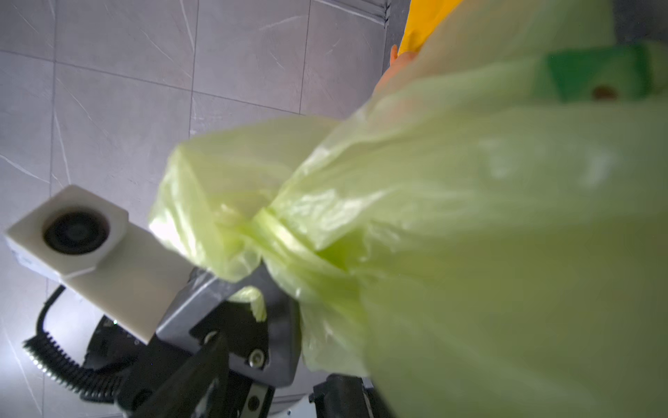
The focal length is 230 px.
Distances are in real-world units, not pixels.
### So how far is point (x=63, y=365) from point (x=238, y=399)? Use a full sentence.
The straight-line distance between point (x=63, y=365) and point (x=238, y=399) is 10.7 centimetres.

### Point (x=71, y=176) or point (x=112, y=222), farther from camera? Use a full sentence.
Of point (x=71, y=176) and point (x=112, y=222), the camera is farther from point (x=71, y=176).

### the depth at point (x=392, y=364)? Use a full sentence.
In this image, the depth of point (x=392, y=364) is roughly 6.7 centimetres.

### How far is point (x=112, y=222) from point (x=71, y=176)? Use a full sentence.
Point (x=71, y=176) lies at a distance from point (x=112, y=222) of about 56.3 centimetres.

### What's the distance to point (x=134, y=114) from the camera position? Use a full sentence.
In camera coordinates, point (x=134, y=114) has a depth of 50.3 centimetres.

### Tell me the distance from the viewpoint to point (x=63, y=365). Use a full sentence.
The distance between the lens and point (x=63, y=365) is 13.1 centimetres.

### What's the distance from my viewpoint to point (x=114, y=23)? Use a full sentence.
In this image, the depth of point (x=114, y=23) is roughly 48.5 centimetres.

### What's the distance from my viewpoint to point (x=238, y=399)? Use a full sentence.
The distance between the lens and point (x=238, y=399) is 11.1 centimetres.

